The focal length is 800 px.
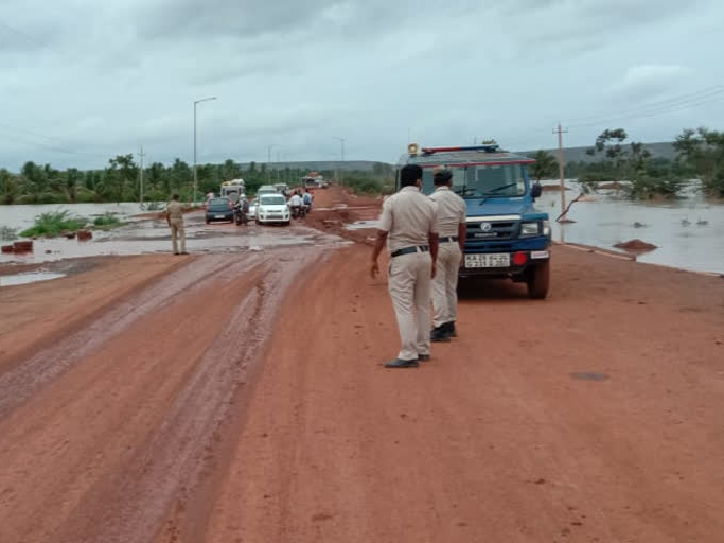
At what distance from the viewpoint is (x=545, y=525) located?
4079mm

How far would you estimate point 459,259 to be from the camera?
9059mm

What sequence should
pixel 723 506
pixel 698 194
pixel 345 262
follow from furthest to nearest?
pixel 698 194
pixel 345 262
pixel 723 506

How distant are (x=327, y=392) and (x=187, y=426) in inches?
51.2

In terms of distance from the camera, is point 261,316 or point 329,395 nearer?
point 329,395

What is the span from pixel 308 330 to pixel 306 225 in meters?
29.8

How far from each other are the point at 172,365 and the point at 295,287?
6135 mm

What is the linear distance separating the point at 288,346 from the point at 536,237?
192 inches

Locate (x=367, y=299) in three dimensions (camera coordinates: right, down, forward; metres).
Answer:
(0.08, 0.44, 12.39)

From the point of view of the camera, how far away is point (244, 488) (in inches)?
182

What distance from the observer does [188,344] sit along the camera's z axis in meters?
8.95

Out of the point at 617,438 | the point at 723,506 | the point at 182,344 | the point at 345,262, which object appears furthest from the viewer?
the point at 345,262

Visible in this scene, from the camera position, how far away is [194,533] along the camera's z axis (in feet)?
13.3

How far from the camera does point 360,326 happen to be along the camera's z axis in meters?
9.92

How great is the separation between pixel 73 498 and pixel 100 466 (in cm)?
53

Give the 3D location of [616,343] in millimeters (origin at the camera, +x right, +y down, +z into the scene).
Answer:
(2781, 782, 8774)

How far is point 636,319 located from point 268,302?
527 centimetres

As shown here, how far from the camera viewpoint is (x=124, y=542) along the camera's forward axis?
397 cm

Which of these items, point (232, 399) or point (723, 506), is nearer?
point (723, 506)

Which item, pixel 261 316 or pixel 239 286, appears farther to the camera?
pixel 239 286

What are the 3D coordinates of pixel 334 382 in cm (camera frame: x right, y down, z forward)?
(-24, 98, 703)

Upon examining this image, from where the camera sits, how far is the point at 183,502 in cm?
445

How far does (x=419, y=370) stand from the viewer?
7.47 metres
